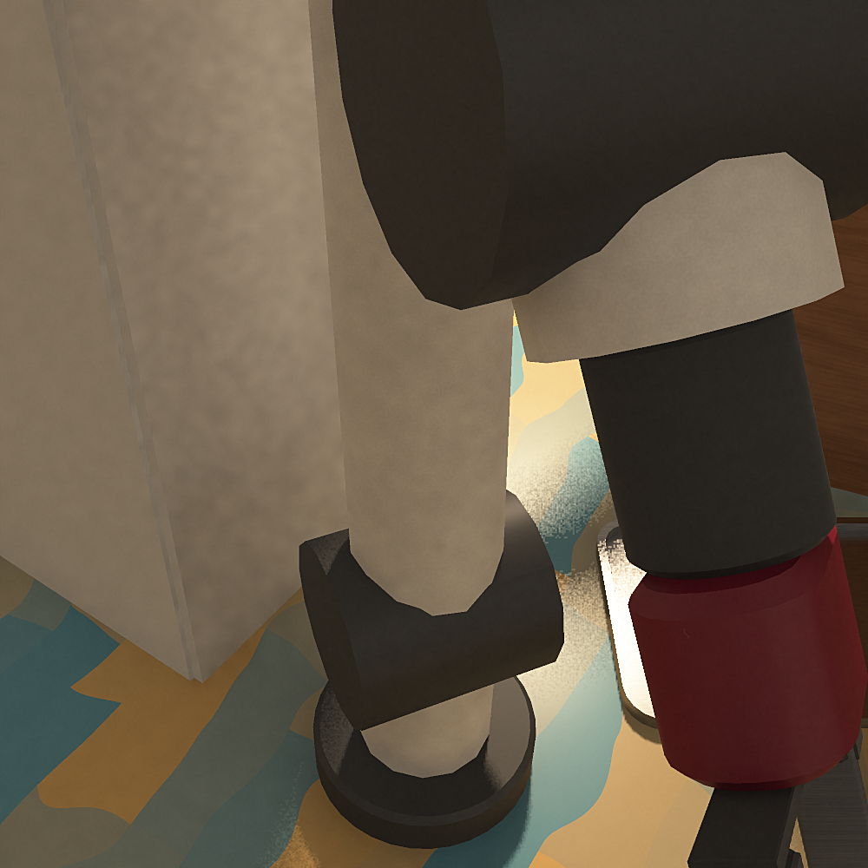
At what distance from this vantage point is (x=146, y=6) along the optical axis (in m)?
0.48

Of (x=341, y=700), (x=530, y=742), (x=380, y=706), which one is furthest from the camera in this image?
(x=530, y=742)

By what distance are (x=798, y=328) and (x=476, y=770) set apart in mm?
406

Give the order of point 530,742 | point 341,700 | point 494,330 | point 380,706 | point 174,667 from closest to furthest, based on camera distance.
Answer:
point 494,330 < point 380,706 < point 341,700 < point 530,742 < point 174,667

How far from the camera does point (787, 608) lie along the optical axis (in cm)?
26.0

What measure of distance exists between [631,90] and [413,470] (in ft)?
0.97

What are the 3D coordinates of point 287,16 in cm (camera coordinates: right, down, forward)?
(-7.4, -21.1, 55.7)

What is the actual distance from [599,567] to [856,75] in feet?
2.00

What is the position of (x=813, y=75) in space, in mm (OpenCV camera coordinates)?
(83, -78, 242)

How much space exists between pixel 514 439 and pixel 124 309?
1.505 feet

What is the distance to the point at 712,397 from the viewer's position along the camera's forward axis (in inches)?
10.37

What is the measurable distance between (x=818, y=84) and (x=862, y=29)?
0.01 meters

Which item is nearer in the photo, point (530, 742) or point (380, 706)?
point (380, 706)

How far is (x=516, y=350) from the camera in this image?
3.391 feet

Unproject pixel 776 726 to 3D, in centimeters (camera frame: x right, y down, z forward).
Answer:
(8.2, 7.0, 26.3)

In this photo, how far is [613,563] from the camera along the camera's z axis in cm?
83.4

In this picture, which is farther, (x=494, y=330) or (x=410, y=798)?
(x=410, y=798)

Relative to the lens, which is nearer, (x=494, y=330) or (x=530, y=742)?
(x=494, y=330)

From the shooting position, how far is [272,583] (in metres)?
0.78

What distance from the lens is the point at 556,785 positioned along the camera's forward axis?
698 millimetres

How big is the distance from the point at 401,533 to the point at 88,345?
0.20 meters

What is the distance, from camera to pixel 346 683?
589 millimetres

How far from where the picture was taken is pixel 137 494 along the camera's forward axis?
0.64 meters
